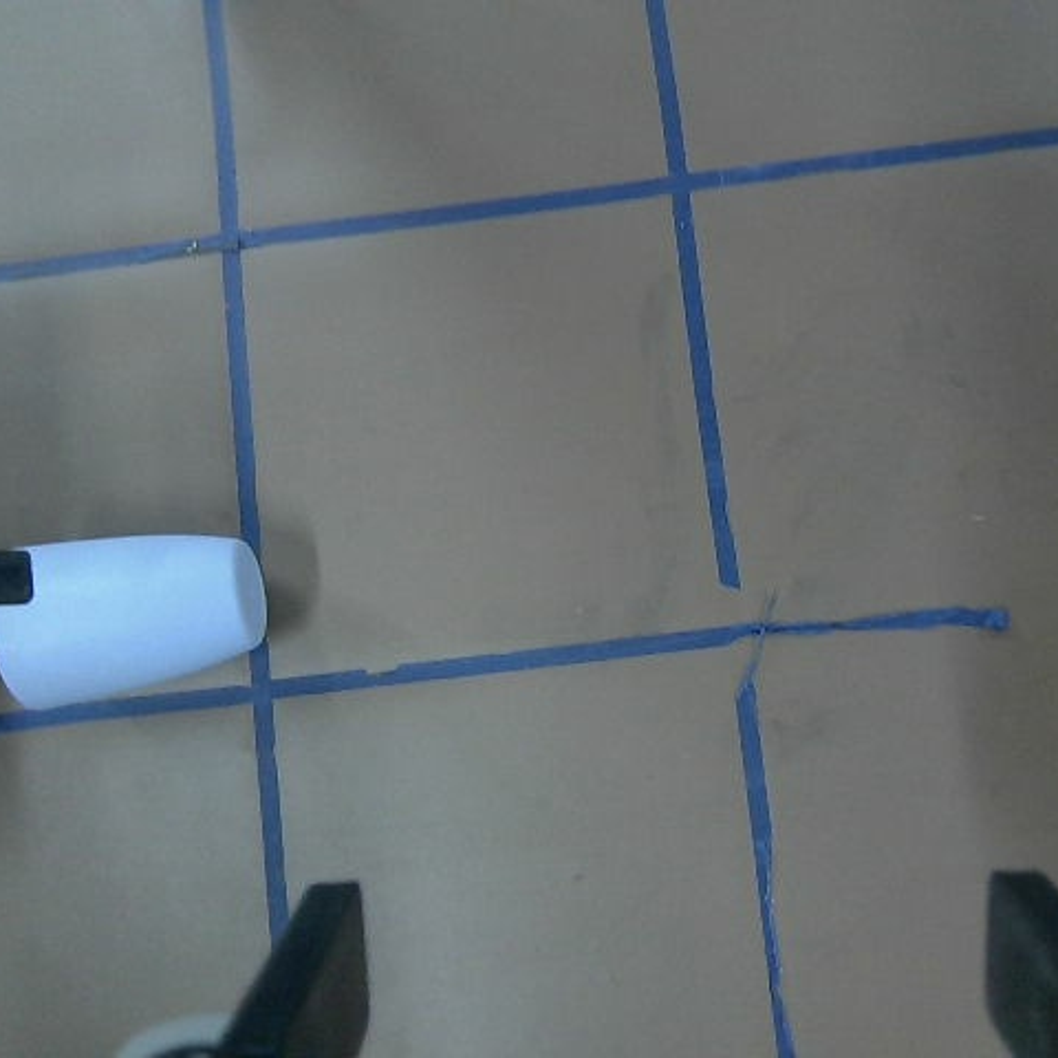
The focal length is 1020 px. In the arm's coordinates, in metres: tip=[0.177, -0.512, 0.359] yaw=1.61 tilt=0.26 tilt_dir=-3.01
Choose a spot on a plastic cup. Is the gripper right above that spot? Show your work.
Plastic cup: pixel (126, 616)
Where the gripper would land: (643, 758)
Gap right in the picture ≈ -0.233 m
Gap up in the picture ≈ 0.071 m
Picture right, in the arm's axes = (cos(yaw), sin(yaw)) = (cos(1.61), sin(1.61)) = (-0.039, 0.999)
Picture up, in the arm's axes = (-sin(yaw), cos(yaw)) = (-0.999, -0.039)
Move = gap right * picture right + gap up * picture up = -0.233 * (-0.039, 0.999) + 0.071 * (-0.999, -0.039) = (-0.062, -0.236) m
Goal = tip + move = (0.177, -0.512) + (-0.062, -0.236) = (0.115, -0.748) m
Length of the move = sqrt((-0.062)^2 + (-0.236)^2) = 0.244 m
Lined up (within 0.02 m)? 0.244 >= 0.02, so no
